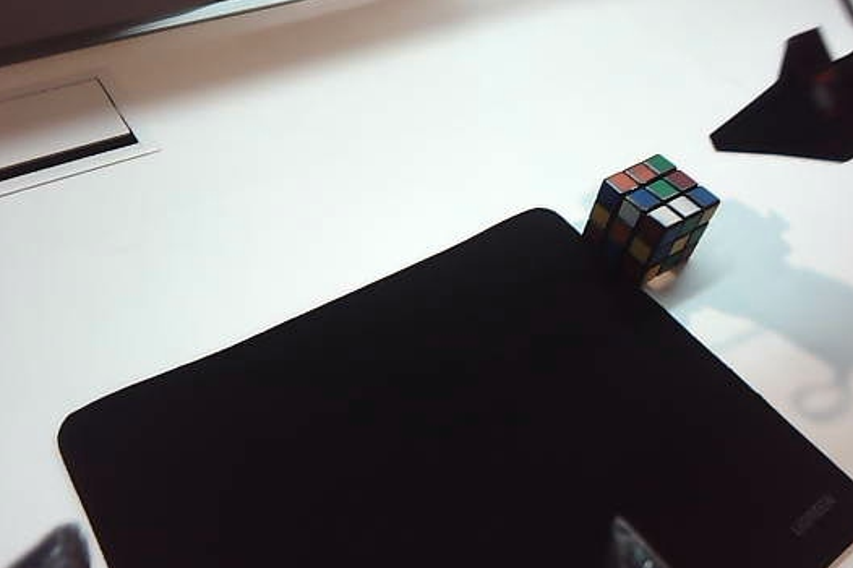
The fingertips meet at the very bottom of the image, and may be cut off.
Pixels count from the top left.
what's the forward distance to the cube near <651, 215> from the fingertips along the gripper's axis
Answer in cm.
Roughly 37.4 centimeters.
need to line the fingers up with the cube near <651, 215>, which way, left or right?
Right.
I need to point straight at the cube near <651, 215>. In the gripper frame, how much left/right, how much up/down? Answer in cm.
Right by 16.1 centimeters, down by 13.0 centimeters.
